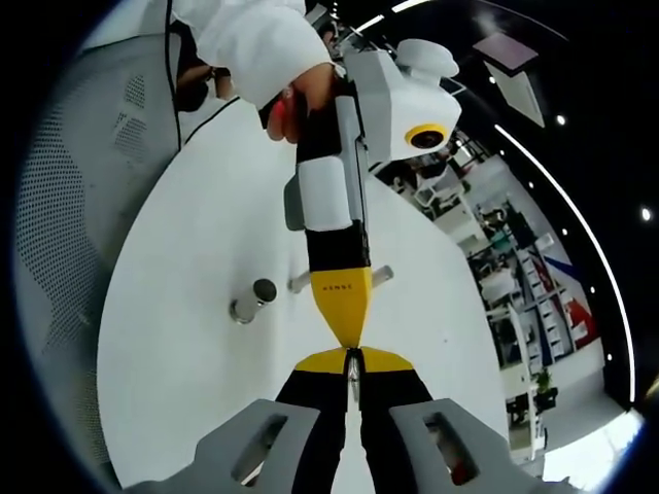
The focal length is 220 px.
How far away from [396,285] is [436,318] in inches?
6.08

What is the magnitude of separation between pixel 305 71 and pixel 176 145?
0.813 ft

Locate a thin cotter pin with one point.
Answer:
(353, 383)

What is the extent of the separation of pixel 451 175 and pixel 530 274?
11.779 feet

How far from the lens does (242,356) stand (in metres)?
0.17

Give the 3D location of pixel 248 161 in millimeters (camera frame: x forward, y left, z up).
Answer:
(300, 151, 142)

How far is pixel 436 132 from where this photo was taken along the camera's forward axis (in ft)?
0.36

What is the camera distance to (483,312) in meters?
0.83

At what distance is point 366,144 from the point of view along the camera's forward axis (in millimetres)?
132

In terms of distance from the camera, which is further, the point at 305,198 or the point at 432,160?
the point at 432,160

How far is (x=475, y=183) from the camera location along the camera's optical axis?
4.94 metres

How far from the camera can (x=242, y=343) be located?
176 millimetres

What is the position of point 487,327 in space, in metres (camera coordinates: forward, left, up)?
(0.780, -0.643, -0.345)

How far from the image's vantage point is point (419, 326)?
1.296 feet

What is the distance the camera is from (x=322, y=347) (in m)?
0.23

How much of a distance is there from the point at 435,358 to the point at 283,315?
0.33 metres

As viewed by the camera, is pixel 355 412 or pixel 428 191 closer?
pixel 355 412
